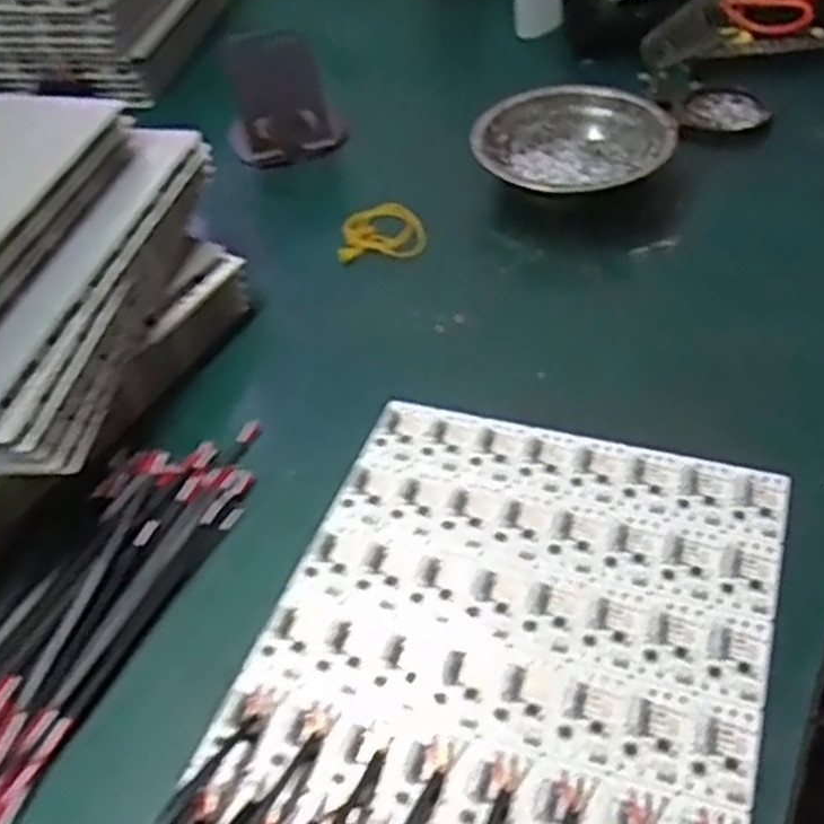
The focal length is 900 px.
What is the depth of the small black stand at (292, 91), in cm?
62.1
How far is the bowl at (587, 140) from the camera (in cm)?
59.4
